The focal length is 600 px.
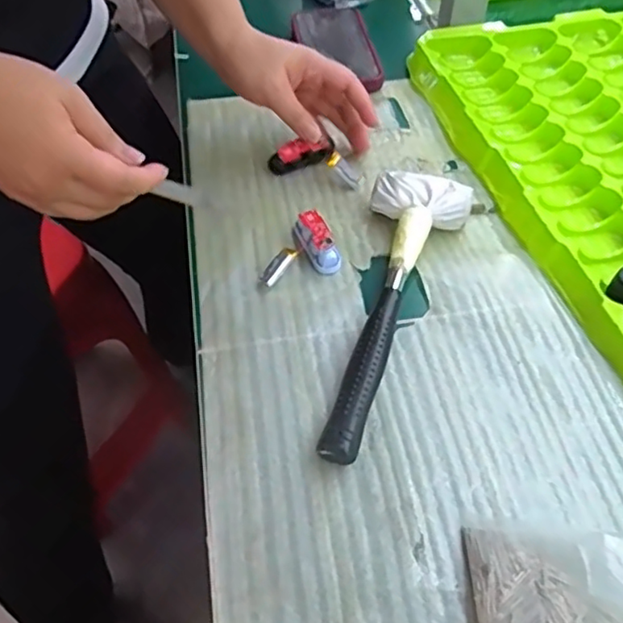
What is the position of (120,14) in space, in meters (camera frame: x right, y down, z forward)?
(-0.590, -0.915, 1.869)

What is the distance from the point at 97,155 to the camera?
1.192 ft

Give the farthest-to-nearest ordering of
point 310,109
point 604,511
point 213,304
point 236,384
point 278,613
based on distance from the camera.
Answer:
point 310,109 → point 213,304 → point 236,384 → point 604,511 → point 278,613

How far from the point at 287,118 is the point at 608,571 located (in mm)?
403

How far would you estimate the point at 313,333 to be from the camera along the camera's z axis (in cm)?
43.3

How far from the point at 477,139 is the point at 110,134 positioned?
12.59 inches

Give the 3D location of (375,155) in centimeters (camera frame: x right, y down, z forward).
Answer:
(6.0, -14.5, 56.4)

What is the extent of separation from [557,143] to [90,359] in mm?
815

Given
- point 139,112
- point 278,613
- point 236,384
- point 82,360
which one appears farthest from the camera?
point 82,360

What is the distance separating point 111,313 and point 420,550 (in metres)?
0.792

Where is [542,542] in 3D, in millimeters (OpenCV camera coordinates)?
(128, 128, 336)

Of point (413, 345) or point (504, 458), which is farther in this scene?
point (413, 345)

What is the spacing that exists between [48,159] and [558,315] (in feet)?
1.148

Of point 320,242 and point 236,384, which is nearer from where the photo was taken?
point 236,384

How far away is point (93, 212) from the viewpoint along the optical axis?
0.399 m

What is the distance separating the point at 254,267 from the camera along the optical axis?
0.473 m

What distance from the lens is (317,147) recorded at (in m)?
0.539

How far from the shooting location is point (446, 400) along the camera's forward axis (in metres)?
0.399

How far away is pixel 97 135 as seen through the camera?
37.4 cm

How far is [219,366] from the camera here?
41.9 centimetres

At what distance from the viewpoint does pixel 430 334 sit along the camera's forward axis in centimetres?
43.6

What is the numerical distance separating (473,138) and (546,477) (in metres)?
0.312

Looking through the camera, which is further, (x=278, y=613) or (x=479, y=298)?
(x=479, y=298)
